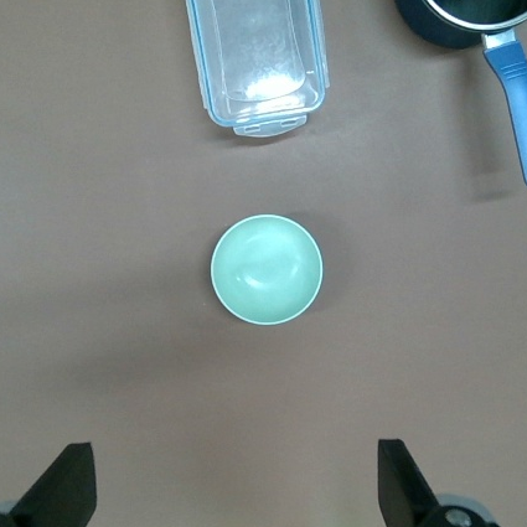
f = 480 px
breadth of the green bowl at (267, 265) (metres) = 0.135
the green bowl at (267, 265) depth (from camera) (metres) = 0.607
